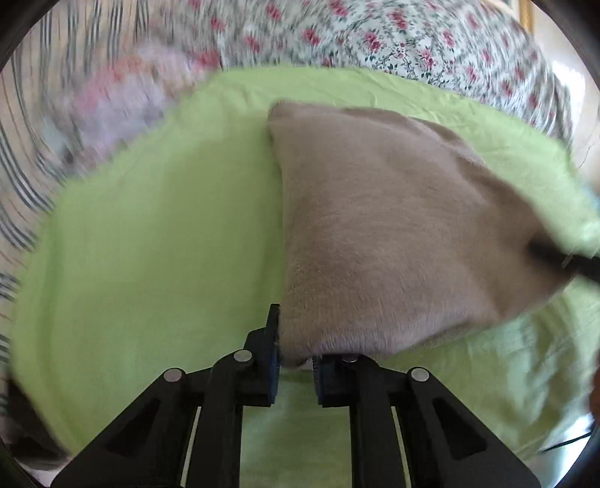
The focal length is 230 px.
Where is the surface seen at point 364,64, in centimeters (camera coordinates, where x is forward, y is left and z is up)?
(39.7, -16.3, 44.3)

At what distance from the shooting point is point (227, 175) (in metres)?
0.219

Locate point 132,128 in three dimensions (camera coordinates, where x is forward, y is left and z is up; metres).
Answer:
(0.324, 0.323, 0.243)

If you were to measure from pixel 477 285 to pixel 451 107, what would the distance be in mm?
502

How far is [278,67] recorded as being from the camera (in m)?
0.414

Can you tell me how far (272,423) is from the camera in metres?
0.095

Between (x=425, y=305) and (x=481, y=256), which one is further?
(x=481, y=256)

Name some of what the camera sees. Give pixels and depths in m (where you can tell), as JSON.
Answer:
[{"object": "beige knit sweater", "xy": [394, 225], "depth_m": 0.111}, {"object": "lime-green sheet", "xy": [149, 262], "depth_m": 0.155}, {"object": "floral bedspread", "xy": [375, 33]}]

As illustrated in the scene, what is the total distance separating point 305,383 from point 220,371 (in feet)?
0.195

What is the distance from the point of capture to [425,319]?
8.4 cm

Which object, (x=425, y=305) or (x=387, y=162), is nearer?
(x=425, y=305)

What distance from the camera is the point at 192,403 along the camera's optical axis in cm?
6.1

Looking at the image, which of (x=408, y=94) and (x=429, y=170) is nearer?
(x=429, y=170)

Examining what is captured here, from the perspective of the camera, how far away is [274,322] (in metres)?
0.098

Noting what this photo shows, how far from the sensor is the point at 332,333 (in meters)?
0.079

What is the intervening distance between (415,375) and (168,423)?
0.079m

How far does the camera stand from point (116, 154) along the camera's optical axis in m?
0.282

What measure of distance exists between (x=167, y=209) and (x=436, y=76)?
0.640 meters
